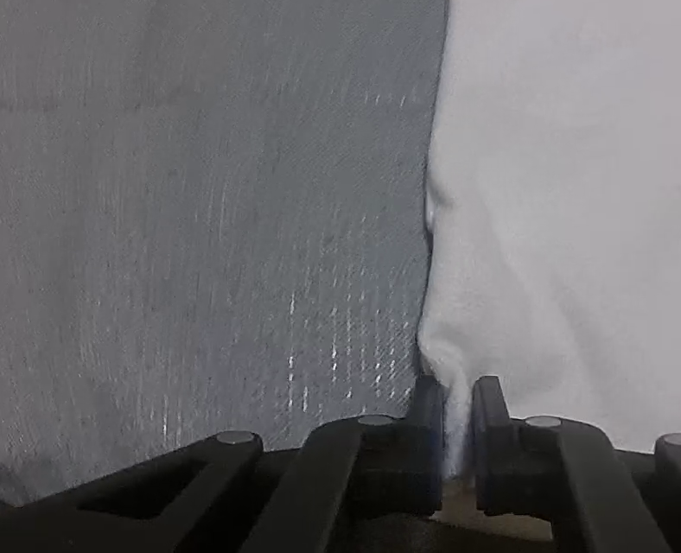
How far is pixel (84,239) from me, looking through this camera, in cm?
~20.2 centimetres
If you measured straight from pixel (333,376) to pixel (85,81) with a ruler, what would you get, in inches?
~5.6 inches
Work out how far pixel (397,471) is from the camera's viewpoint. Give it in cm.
~10.1 centimetres
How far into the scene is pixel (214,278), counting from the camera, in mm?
~196 millimetres
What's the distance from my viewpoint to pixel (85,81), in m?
~0.220 metres
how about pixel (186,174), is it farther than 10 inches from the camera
no
